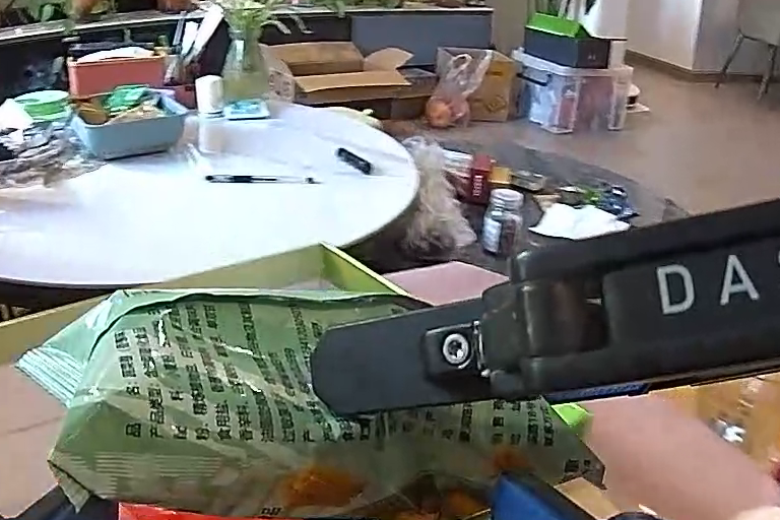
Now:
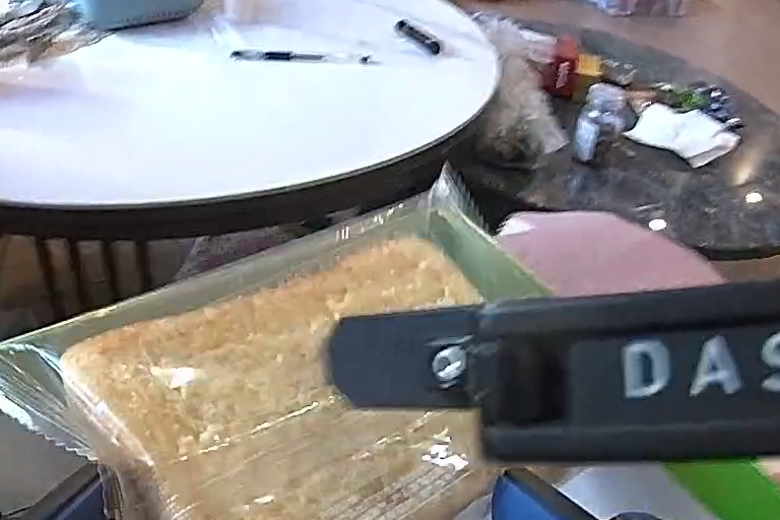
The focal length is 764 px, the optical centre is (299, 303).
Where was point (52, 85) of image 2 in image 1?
[62, 201]
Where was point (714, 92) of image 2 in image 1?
[614, 191]
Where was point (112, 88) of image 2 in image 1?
[109, 205]
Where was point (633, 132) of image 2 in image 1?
[537, 227]
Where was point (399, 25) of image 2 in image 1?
[339, 152]
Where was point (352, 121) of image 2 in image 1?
[297, 225]
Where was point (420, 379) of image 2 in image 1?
on the gripper
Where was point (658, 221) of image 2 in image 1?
hidden
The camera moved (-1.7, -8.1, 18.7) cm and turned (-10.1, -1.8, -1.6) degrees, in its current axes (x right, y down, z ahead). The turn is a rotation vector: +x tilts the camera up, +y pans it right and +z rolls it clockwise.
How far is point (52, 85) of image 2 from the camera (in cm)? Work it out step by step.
Same point in image 1: (62, 201)
Lens distortion: too large to triangulate
Depth by eye ≈ 69.4 cm
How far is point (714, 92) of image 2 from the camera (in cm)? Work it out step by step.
Same point in image 1: (614, 191)
Lens distortion: too large to triangulate
Depth by eye ≈ 93.9 cm
